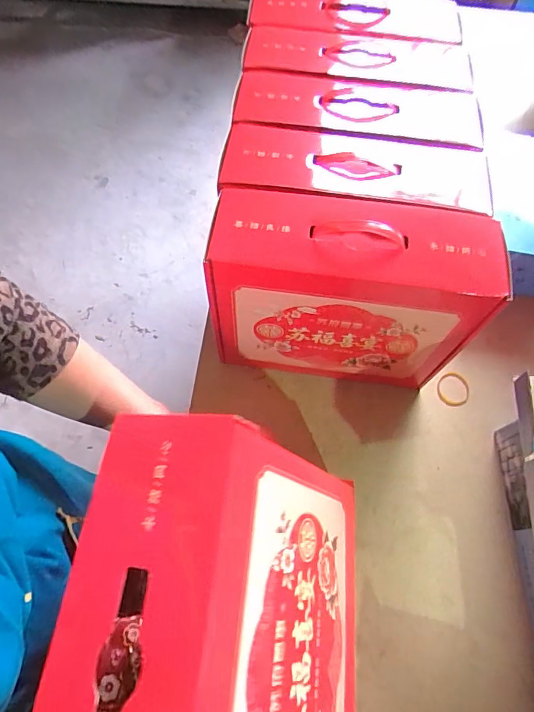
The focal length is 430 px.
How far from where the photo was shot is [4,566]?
0.821 ft

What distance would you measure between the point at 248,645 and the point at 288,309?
35.7cm

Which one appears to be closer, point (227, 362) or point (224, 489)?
point (224, 489)

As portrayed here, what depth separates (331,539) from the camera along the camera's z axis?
0.438 metres

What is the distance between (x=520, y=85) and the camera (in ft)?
3.781

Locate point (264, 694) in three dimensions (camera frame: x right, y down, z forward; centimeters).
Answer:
(-0.1, 24.2, 30.3)

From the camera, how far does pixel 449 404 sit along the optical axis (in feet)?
2.301

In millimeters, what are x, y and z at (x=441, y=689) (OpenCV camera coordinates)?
(214, 408, 520)

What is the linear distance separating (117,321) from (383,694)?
136.1cm

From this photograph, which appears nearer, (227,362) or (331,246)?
(331,246)

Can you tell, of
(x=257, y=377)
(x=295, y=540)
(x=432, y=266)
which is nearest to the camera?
(x=295, y=540)

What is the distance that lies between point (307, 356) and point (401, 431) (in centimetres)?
19.7

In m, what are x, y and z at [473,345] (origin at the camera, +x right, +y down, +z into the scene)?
(0.349, -0.018, 0.720)

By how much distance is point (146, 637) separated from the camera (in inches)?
10.81

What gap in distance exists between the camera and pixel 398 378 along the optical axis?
0.671m

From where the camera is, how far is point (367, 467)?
2.141 feet

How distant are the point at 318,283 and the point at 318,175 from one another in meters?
0.168

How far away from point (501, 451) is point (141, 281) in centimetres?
134.7

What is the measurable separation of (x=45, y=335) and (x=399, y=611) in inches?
21.79

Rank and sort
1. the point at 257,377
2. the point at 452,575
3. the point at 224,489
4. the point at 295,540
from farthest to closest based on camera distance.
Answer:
the point at 257,377, the point at 452,575, the point at 295,540, the point at 224,489

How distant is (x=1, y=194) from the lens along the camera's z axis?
1.788 m

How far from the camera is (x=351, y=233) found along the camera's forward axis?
47.8 cm

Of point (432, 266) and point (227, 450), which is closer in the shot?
point (227, 450)
